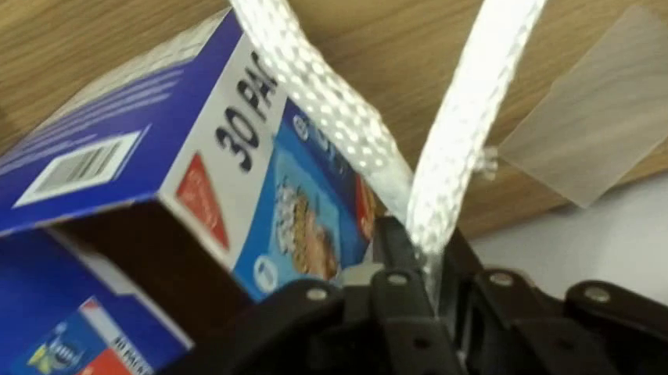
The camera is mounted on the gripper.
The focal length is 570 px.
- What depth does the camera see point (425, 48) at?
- 39.3 cm
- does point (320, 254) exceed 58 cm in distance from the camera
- No
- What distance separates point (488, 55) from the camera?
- 14.1 cm
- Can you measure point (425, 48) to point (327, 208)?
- 15.8 cm
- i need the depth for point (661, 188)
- 45.4 cm
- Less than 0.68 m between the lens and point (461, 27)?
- Yes
